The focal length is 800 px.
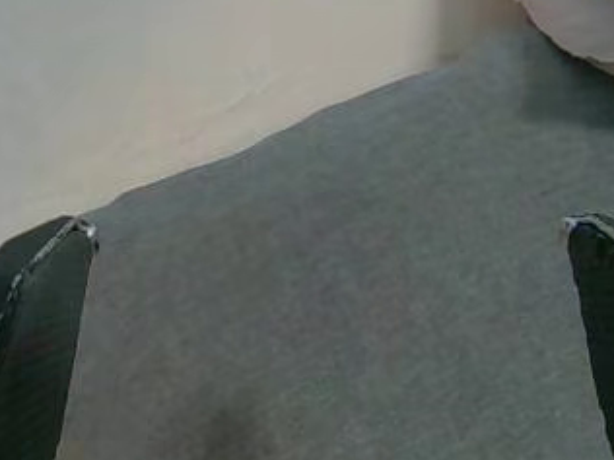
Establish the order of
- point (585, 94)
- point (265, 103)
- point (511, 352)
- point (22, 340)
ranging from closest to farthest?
1. point (22, 340)
2. point (511, 352)
3. point (585, 94)
4. point (265, 103)

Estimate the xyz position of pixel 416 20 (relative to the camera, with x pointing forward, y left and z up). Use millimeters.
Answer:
(509, -71, 137)

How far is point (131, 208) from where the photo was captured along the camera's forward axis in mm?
327

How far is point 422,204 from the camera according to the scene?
27.8cm

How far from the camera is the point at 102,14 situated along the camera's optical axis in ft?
1.694

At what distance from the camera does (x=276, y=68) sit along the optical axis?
1.587ft

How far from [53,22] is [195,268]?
307 millimetres

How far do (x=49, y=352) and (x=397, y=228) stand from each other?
0.190m

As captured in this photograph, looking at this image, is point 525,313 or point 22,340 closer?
point 22,340

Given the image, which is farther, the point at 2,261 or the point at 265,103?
the point at 265,103

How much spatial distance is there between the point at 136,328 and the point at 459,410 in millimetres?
113

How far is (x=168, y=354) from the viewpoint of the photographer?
10.55 inches

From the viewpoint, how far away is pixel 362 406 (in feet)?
0.796

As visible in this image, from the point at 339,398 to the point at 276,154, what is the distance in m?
0.113

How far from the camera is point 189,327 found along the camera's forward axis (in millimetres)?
270

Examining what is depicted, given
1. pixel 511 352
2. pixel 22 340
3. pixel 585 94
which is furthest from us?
pixel 585 94

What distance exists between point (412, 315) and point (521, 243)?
0.045 metres

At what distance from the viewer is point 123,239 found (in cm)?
30.9

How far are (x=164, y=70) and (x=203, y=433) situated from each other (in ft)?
0.949

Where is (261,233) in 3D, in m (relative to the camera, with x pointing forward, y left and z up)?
(0.284, 0.016, -0.001)

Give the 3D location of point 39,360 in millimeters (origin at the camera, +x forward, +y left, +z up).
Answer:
(89, 30, -14)

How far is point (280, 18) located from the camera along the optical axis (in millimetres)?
509
